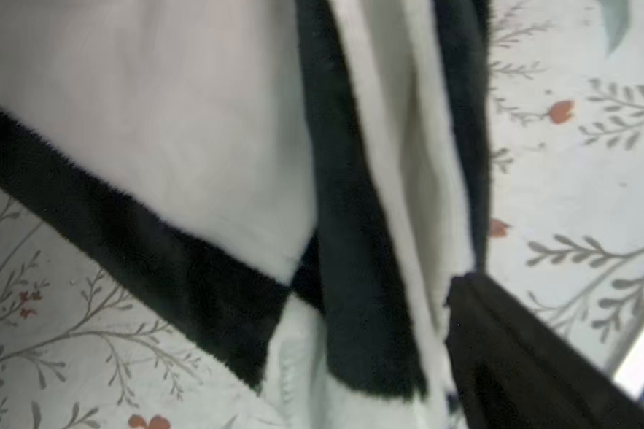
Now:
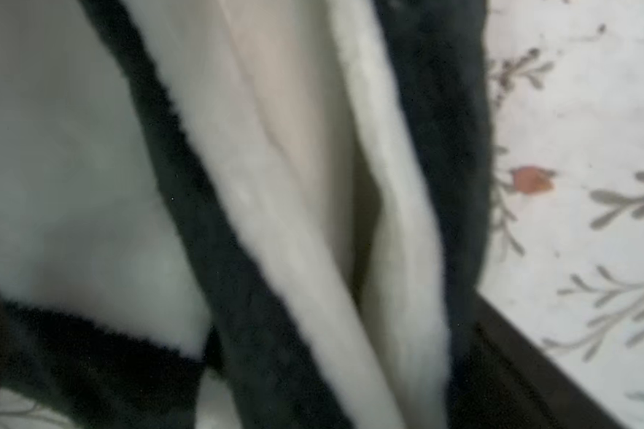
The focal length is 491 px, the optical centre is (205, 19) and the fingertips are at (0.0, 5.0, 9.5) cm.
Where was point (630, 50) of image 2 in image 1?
[556, 161]
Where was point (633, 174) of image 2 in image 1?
[553, 235]
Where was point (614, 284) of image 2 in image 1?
[538, 305]
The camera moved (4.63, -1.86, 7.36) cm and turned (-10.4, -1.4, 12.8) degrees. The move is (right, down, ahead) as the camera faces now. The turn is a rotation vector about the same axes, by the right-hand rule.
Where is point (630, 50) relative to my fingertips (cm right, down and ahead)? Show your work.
Match in image 1: (556, 161)
Lens distortion: small, but non-square pixels can throw off triangulation
Depth by eye: about 9.3 cm
Right of the camera = (x - centre x) * depth / focal length = (630 - 205) * 9.3 / 491 = 8.0 cm
Down from the camera = (y - centre y) * depth / focal length = (50 - 19) * 9.3 / 491 = 0.6 cm
Offset = (right, down, depth) - fingertips = (8.0, 0.6, 9.3) - (0.0, 5.0, 9.5) = (8.0, -4.4, -0.2) cm
Between the fingers? no
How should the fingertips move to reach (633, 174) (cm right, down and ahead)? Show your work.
Match in image 1: (553, 235)
Lens distortion: small, but non-square pixels can throw off triangulation
Depth by eye: about 9.6 cm
Right of the camera = (x - centre x) * depth / focal length = (633 - 205) * 9.6 / 491 = 8.4 cm
Down from the camera = (y - centre y) * depth / focal length = (174 - 19) * 9.6 / 491 = 3.0 cm
Offset = (right, down, depth) - fingertips = (8.4, 3.0, 9.6) - (0.0, 5.0, 9.5) = (8.4, -2.0, 0.1) cm
Between the fingers? no
